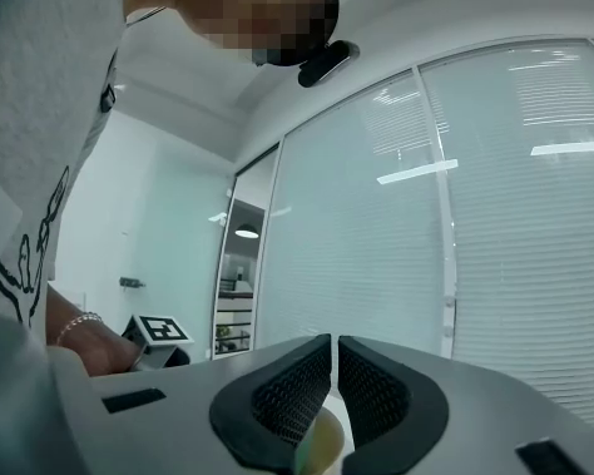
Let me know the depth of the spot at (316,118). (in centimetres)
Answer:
~126.7 cm
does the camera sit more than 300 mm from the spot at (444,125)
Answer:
yes
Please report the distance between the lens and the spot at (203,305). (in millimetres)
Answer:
~1794 mm
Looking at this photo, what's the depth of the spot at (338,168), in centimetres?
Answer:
~98.3 cm
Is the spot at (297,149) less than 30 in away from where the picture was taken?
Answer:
no
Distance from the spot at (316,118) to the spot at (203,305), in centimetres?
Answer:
~194.2 cm
